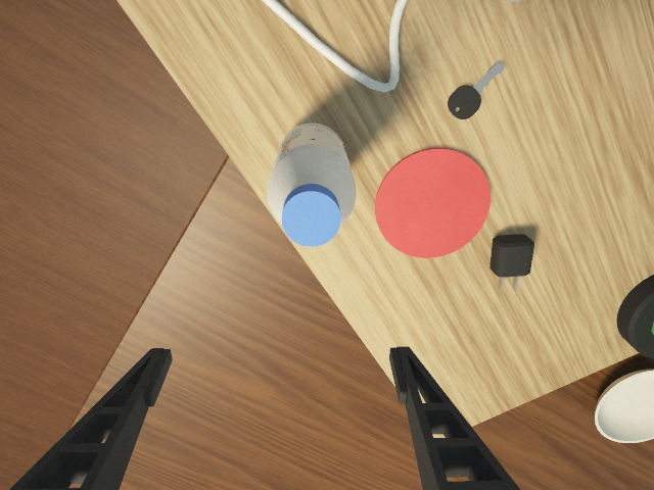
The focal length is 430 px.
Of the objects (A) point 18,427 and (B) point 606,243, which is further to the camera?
(A) point 18,427

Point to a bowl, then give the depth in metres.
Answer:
[627,408], 0.459 metres

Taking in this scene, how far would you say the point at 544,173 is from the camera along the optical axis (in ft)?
1.158

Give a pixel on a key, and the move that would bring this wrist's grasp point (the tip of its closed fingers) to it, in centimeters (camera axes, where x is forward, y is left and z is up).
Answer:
(471, 94), offset (18.1, -12.3, 14.8)

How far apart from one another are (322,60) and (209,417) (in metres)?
0.363

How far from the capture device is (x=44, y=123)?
3.961ft

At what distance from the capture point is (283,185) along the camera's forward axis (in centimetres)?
23.7

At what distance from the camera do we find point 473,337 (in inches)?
16.51

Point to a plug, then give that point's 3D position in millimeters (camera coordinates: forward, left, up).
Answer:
(511, 257), at (360, -153, -11)

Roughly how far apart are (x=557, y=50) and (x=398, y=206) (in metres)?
0.160

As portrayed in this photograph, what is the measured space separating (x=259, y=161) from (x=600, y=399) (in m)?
0.404

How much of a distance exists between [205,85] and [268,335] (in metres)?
0.227

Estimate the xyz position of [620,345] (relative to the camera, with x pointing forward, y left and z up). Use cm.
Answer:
(42.8, -29.0, -9.9)

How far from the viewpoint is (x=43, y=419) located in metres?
1.657

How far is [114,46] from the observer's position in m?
1.133

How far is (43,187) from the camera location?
1283 millimetres

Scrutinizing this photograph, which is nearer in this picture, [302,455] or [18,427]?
[302,455]

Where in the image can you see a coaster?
[432,202]

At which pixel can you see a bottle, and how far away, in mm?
[312,185], 221 mm

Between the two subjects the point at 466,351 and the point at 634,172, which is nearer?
the point at 634,172

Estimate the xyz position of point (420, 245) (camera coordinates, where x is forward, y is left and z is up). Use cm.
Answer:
(37.3, -8.0, 0.0)

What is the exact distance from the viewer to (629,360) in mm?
437
